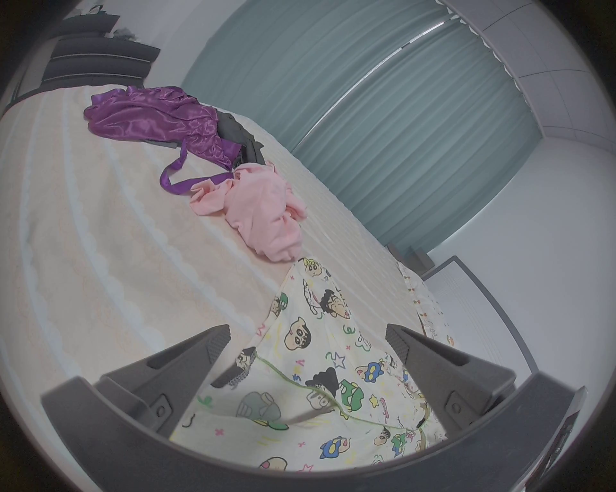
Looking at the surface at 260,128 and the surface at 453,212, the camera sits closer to the surface at 260,128.
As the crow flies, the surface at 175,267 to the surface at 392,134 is 160.5 centimetres.
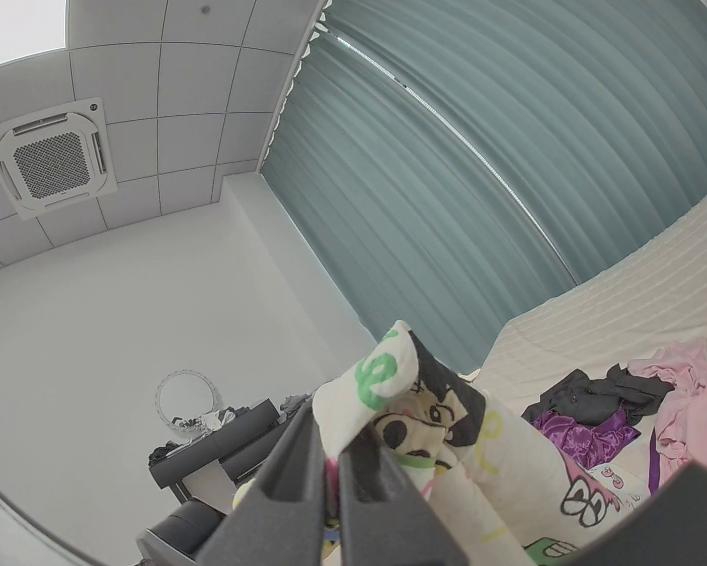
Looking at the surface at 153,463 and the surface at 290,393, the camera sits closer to the surface at 153,463.
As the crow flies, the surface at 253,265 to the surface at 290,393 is 133.1 centimetres.
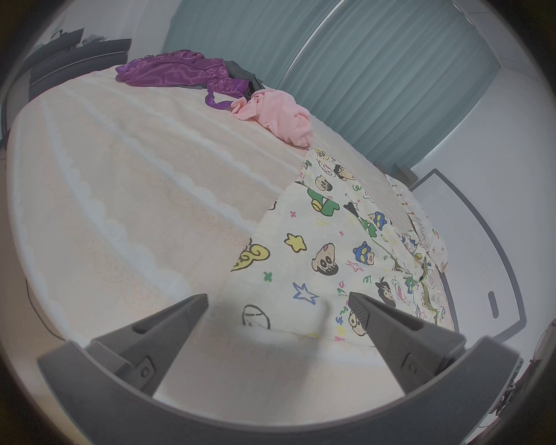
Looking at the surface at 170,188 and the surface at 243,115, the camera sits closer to the surface at 170,188.
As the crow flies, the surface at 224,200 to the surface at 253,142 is 15.6 centimetres.
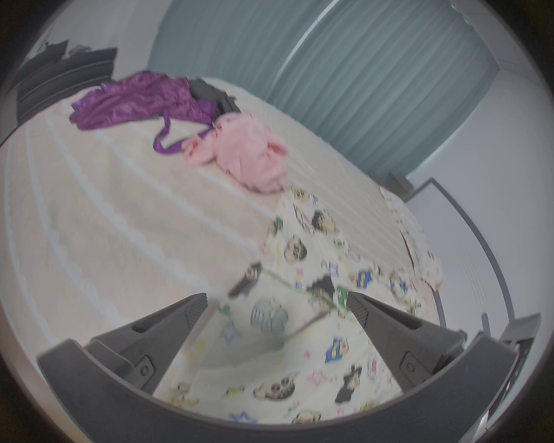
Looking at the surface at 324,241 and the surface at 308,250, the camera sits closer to the surface at 308,250.
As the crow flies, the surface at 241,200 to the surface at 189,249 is 11.7 centimetres.
